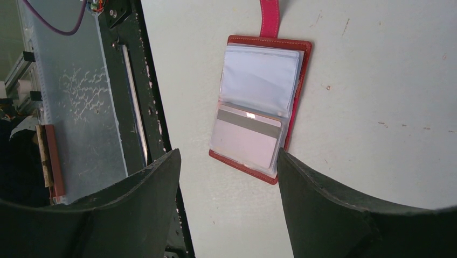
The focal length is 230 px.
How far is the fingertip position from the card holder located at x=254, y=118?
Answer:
around 12.5cm
